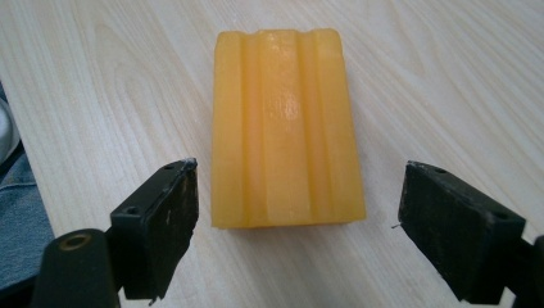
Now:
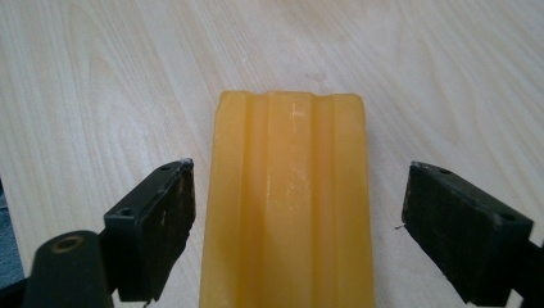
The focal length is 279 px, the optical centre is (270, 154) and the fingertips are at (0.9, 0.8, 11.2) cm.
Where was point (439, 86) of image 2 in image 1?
[404, 32]
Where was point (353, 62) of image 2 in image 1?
[329, 17]
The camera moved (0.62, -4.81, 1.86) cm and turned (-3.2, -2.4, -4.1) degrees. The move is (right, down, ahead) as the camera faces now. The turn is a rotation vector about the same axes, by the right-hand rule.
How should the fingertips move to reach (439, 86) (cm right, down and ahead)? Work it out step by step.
In image 1: (404, 32)
Lens distortion: small
Corrected for the turn = (404, 32) rotated by (3.2, 2.4, 4.1) degrees = (432, 21)
Parallax in y = 21 - 86 = -65 px
Pixels from centre = 21 - 154 = -133 px
Depth = (focal length * move down - pixels from centre * move ahead) / parallax = (279 * (-4.81) - (-133) * 1.86) / (-65) = (-1341.99 - (-247.38)) / (-65) = -1094.61 / (-65) = 16.8 cm
Right of the camera = (x - centre x) * depth / focal length = (439 - 270) * 16.8 / 279 = 10.2 cm
Down from the camera = (y - centre y) * depth / focal length = (86 - 154) * 16.8 / 279 = -4.1 cm
From the fingertips = (right, down, depth) - fingertips = (10.2, -4.1, 16.8) - (0.9, 0.8, 11.2) = (9.3, -4.9, 5.6) cm
Would the fingertips close on that exact spot? no
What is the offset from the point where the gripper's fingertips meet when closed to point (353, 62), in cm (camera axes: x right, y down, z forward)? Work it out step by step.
In image 1: (329, 17)
Lens distortion: small
Corrected for the turn = (329, 17) rotated by (3.2, 2.4, 4.1) degrees = (354, 1)
Parallax in y = 1 - 62 = -61 px
Pixels from centre = 1 - 154 = -153 px
Depth = (focal length * move down - pixels from centre * move ahead) / parallax = (279 * (-4.81) - (-153) * 1.86) / (-61) = (-1341.99 - (-284.58)) / (-61) = -1057.41 / (-61) = 17.3 cm
Right of the camera = (x - centre x) * depth / focal length = (353 - 270) * 17.3 / 279 = 5.1 cm
Down from the camera = (y - centre y) * depth / focal length = (62 - 154) * 17.3 / 279 = -5.7 cm
From the fingertips = (right, down, depth) - fingertips = (5.1, -5.7, 17.3) - (0.9, 0.8, 11.2) = (4.2, -6.5, 6.1) cm
Would the fingertips close on that exact spot? no
